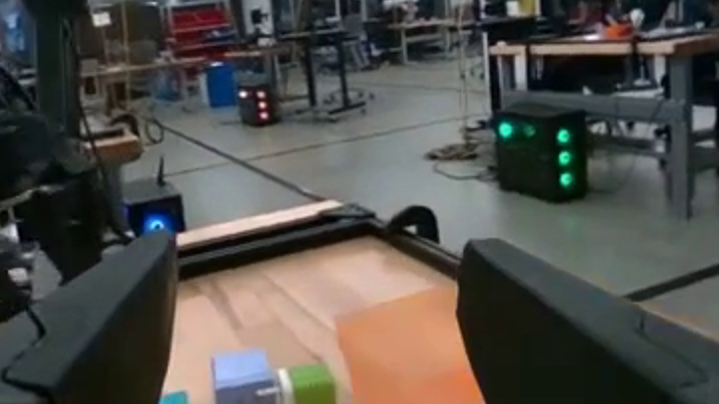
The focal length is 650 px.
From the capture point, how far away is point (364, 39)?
623.8 cm

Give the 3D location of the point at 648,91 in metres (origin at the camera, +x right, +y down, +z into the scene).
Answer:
(1.505, -0.596, 3.642)

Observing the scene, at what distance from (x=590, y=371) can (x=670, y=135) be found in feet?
11.800

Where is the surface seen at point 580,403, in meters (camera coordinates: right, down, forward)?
(0.024, 0.022, 0.078)

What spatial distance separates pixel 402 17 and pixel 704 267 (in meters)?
4.013

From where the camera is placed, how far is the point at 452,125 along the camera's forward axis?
562.7 centimetres

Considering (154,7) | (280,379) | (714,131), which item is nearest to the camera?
(280,379)

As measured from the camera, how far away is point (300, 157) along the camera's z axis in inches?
198.16

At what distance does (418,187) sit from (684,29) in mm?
1627

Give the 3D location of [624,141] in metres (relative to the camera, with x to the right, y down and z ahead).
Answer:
(1.501, -0.362, 3.977)

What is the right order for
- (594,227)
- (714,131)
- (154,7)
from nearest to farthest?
(594,227) → (714,131) → (154,7)

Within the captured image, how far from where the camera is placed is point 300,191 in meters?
4.201

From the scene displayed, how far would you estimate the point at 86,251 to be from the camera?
2.281ft

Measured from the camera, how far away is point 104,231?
27.88 inches

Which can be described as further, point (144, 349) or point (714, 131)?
point (714, 131)

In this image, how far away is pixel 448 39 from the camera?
20.673ft

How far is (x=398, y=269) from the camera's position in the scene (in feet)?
2.482

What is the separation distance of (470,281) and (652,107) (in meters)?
3.557

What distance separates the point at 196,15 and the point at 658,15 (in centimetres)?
377.6

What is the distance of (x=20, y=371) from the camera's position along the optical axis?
0.190 feet

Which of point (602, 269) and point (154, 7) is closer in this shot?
point (602, 269)

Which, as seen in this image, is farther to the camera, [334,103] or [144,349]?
[334,103]

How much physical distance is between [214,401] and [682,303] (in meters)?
2.392
